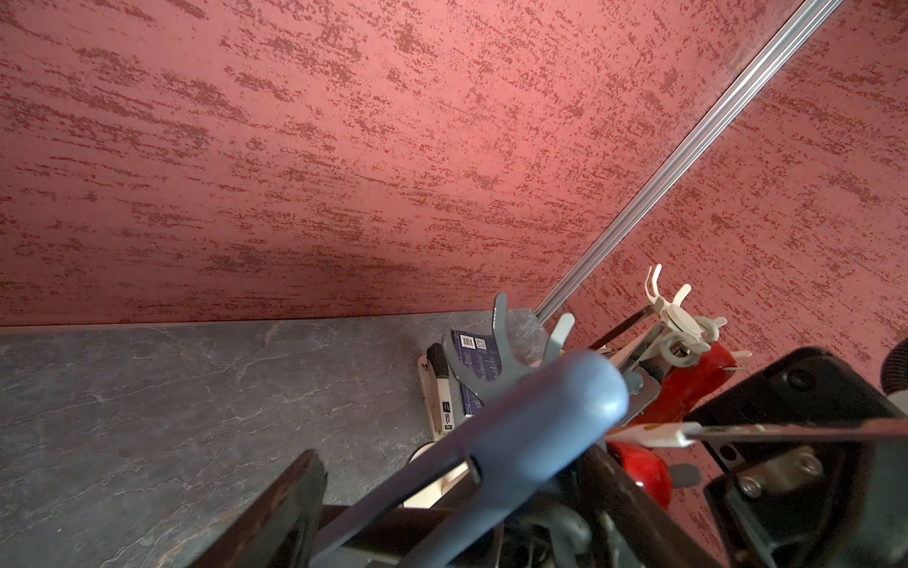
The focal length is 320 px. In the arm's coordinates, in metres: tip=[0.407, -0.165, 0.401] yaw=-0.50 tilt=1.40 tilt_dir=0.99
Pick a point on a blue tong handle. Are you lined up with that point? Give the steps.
Blue tong handle: at (550, 407)
Where the gripper would land if it went straight down: (451, 462)
Error right in the picture ~ 0.006 m
Error up in the picture ~ -0.003 m
Picture right, in the arm's axes = (cos(yaw), sin(yaw)) = (cos(-0.50), sin(-0.50)) = (0.878, -0.479)
Picture up, in the arm's axes = (-sin(yaw), cos(yaw)) = (0.479, 0.878)
Move = error right * picture right + error up * picture up = 0.006 * (0.878, -0.479) + (-0.003) * (0.479, 0.878) = (0.004, -0.006) m
New position = tip + move = (0.407, -0.165) + (0.004, -0.006) = (0.411, -0.171) m
Distance to move = sqrt(0.004**2 + (-0.006)**2) = 0.007 m
Lined up (within 0.02 m)? 0.007 < 0.02, so yes
